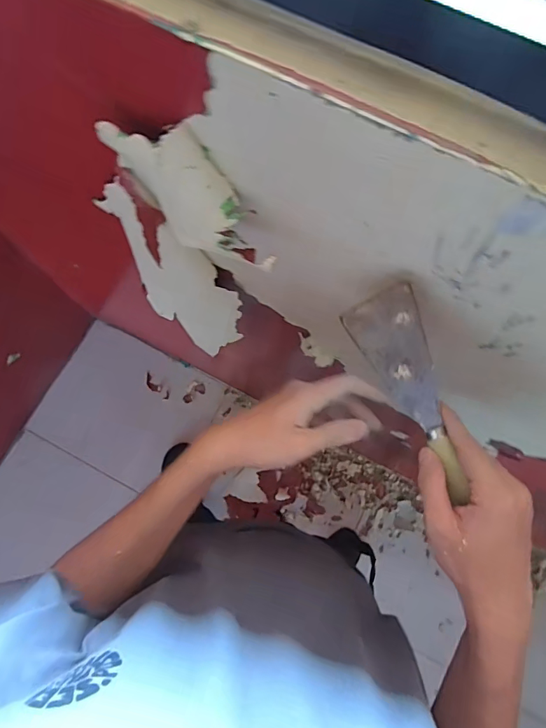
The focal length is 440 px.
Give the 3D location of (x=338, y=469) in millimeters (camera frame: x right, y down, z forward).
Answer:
(226, 363, 1496)

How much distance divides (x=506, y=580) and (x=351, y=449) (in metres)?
1.20

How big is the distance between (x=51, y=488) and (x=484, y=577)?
1569 millimetres

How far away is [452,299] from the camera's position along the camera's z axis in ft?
1.17

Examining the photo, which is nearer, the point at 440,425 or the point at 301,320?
the point at 440,425

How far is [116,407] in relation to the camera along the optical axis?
1.56m

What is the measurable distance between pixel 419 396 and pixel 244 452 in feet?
0.50

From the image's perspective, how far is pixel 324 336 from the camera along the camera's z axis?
0.62m

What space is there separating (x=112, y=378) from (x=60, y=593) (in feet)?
4.25

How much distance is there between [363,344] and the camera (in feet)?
1.25

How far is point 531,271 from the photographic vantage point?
282 mm

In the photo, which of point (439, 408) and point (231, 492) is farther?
point (231, 492)

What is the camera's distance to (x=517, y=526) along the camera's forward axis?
1.026 feet

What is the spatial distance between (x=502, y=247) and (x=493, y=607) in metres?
0.25

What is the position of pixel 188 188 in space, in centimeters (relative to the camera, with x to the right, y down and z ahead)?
(-6.7, -14.0, 34.8)

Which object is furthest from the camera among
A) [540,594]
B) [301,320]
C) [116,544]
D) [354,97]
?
[540,594]

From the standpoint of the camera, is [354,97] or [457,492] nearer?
[354,97]

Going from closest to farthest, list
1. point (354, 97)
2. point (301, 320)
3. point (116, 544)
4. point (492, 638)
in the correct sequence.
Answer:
point (354, 97) < point (492, 638) < point (116, 544) < point (301, 320)

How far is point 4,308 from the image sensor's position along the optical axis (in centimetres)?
131.2

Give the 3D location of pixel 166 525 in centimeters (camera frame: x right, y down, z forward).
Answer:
(-9.1, 13.8, 37.2)

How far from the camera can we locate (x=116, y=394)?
61.39 inches

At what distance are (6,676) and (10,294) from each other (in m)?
1.31

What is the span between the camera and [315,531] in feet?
4.78
